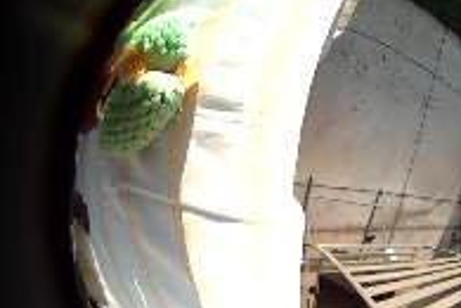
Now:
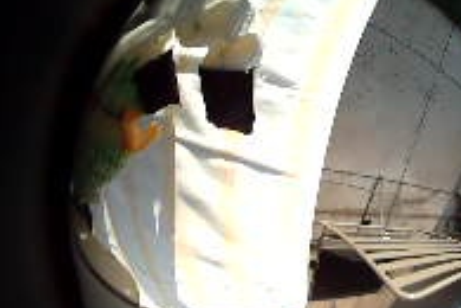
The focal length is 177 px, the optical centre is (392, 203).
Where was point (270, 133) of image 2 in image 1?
[220, 173]
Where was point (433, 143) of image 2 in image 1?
[434, 151]
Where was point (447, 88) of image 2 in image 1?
[445, 94]
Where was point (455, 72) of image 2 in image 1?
[451, 77]
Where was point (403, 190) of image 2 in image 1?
[405, 203]
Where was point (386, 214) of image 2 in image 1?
[389, 228]
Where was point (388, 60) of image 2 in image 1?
[381, 68]
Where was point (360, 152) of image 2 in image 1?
[358, 167]
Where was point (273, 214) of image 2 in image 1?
[240, 266]
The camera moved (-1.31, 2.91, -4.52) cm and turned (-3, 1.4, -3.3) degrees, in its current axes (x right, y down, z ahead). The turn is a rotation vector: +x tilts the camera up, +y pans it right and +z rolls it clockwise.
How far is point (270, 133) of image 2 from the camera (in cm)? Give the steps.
Same point in image 1: (220, 173)
Lens distortion: too large to triangulate
Estimated depth ≈ 13.1 cm
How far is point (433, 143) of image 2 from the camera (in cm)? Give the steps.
Same point in image 1: (434, 151)
Lens distortion: small
Corrected for the turn = (434, 151) rotated by (3, -1.4, 3.3) degrees = (433, 144)
Shift in y = 144 - 143 = 1 px, too small to triangulate
Estimated depth ≈ 120.3 cm
